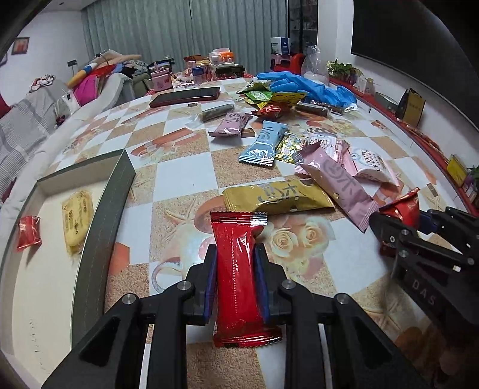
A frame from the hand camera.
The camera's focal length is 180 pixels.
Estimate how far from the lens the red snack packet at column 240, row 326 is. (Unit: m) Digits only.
0.082
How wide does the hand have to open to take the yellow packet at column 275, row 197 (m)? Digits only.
0.027
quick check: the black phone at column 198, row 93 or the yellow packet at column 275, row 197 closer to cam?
yellow packet
